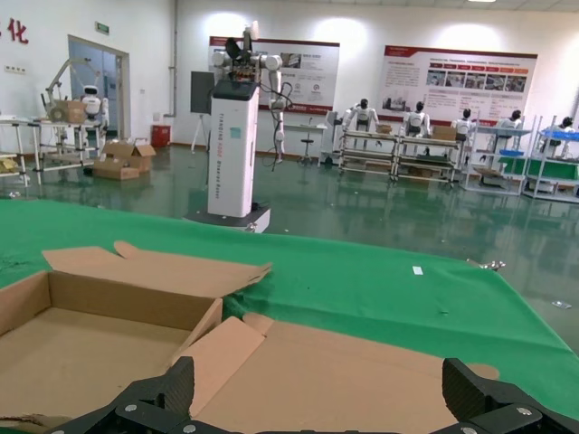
- how much deeper in the frame is the spot at column 213, row 100 than the spot at column 409, row 415
- 2.06 m
- what depth is the spot at column 347, row 146 at
- 6.17 m
- I want to know how far the spot at column 421, row 93 is from the camera.
- 6.09 m
- How distant is the spot at column 409, row 415 from the spot at column 302, row 158?
- 6.37 m
- Find the distance between the spot at column 422, row 120 and the camera.
- 5.77 m
- depth check: the spot at column 302, row 158 beyond the spot at column 275, row 69? (Y/N)
- Y
